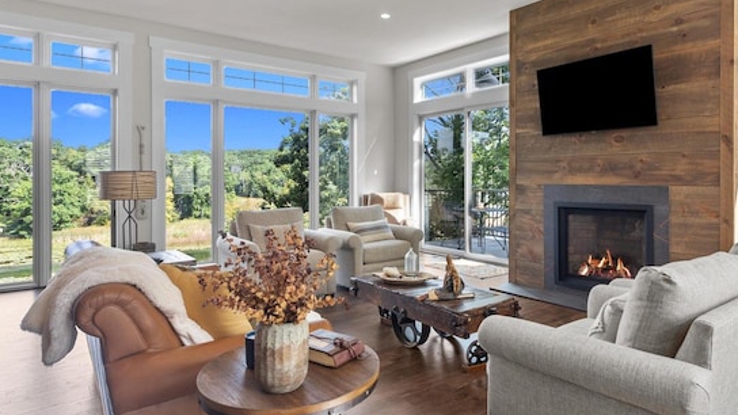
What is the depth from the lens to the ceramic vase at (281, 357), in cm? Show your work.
Opposite edges: (280, 323), (280, 394)
Real size parallel to the image plane ≈ 22.1 cm
Size in the image = 394 - 323 = 71 px
Focal length ≈ 500 px
Depth = focal length * real size / size in the image = 500 * 22.1 / 71 = 155.6 cm
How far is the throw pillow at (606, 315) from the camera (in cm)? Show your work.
Opposite edges: (626, 292), (611, 342)
Real size parallel to the image plane ≈ 20.7 cm
Size in the image = sqrt((626 - 611)^2 + (342 - 292)^2) = 52 px
Depth = focal length * real size / size in the image = 500 * 20.7 / 52 = 199.0 cm
